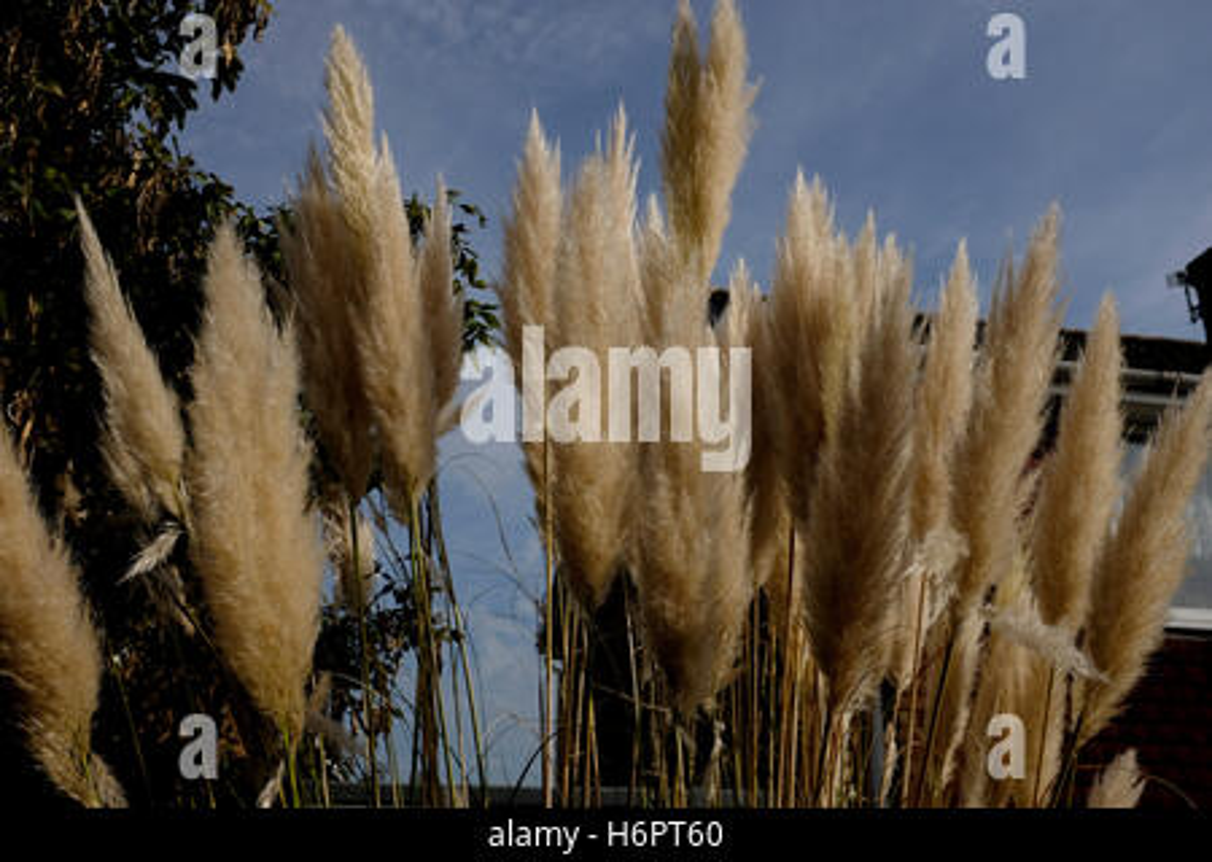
Tell me how long the feathery cream plume at 995,472 is, end to end. (Unit: m)
=> 0.58
